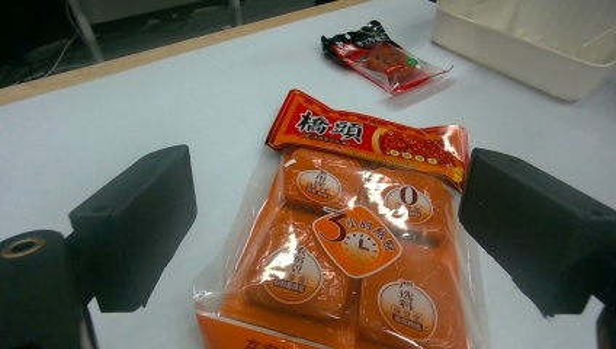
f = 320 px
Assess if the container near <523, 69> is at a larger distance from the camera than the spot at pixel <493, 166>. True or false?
True
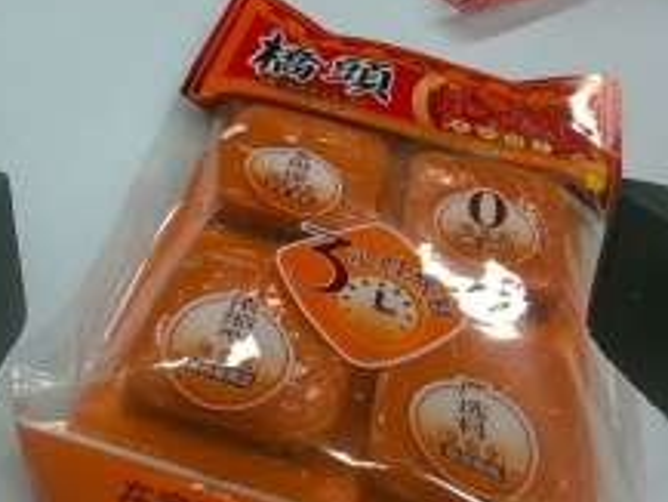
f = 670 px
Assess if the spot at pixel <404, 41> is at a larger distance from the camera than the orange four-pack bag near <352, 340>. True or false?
True
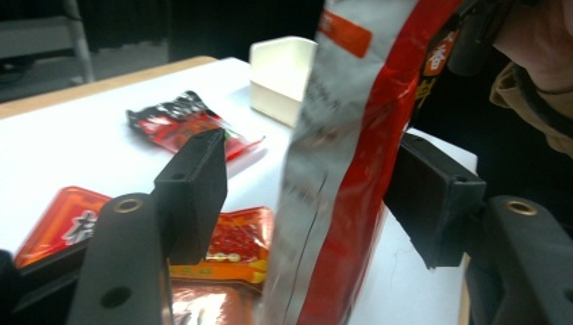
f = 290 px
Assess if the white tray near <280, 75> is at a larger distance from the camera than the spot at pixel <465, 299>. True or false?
True
